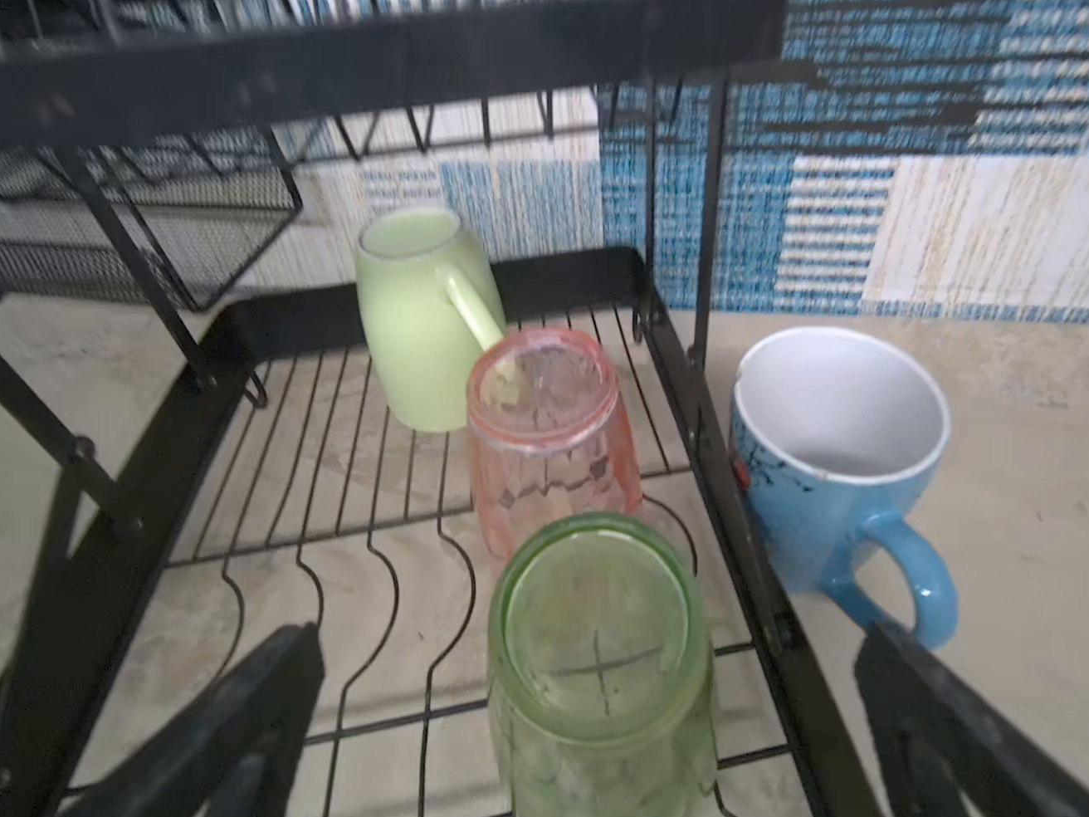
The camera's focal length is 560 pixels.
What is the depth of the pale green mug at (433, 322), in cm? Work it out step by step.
Physical size ≈ 12.5 cm
Endpoints: (406, 208), (458, 428)
Apparent size = √((458 - 406)² + (428 - 208)²) = 226 px
Distance from the camera = focal length × physical size / apparent size = 560 × 12.5 / 226 = 31.0 cm
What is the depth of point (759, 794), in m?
0.216
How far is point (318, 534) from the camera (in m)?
0.317
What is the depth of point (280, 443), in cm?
36.1
